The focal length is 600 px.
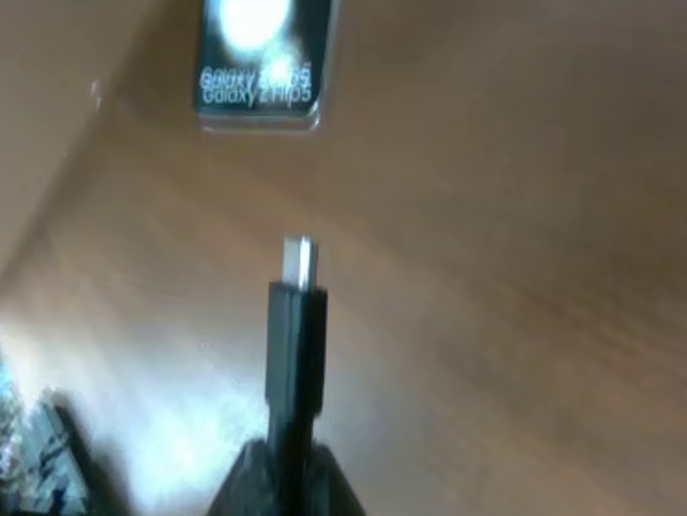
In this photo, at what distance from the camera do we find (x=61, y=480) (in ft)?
1.73

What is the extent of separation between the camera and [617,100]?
375 mm

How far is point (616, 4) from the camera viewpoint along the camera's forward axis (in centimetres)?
40.2

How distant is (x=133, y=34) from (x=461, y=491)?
0.82m

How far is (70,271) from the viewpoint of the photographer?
747 millimetres

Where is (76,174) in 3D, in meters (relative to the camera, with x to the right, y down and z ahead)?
(-0.399, -0.125, 0.861)

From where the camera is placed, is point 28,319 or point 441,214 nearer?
point 441,214

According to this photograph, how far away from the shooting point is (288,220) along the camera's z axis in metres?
0.52

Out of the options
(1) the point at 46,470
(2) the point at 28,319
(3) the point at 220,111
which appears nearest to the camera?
(3) the point at 220,111

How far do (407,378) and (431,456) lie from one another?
5.1cm

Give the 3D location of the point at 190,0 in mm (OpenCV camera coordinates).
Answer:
(-220, -370, 839)

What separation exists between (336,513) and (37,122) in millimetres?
934

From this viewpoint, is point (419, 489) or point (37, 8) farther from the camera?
point (37, 8)

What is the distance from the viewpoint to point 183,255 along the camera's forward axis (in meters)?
0.60

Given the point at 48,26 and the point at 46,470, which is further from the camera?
the point at 48,26

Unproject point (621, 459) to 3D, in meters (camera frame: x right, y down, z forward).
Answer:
(0.134, 0.098, 0.300)

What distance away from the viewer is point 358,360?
0.42m

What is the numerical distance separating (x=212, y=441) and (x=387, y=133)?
285mm

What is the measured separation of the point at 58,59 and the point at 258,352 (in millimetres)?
617

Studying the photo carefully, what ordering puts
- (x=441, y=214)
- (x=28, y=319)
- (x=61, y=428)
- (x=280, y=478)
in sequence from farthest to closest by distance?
(x=28, y=319), (x=61, y=428), (x=441, y=214), (x=280, y=478)

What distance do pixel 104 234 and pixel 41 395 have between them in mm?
205

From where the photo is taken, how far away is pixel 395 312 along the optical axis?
0.42 m

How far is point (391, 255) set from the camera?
1.431 ft
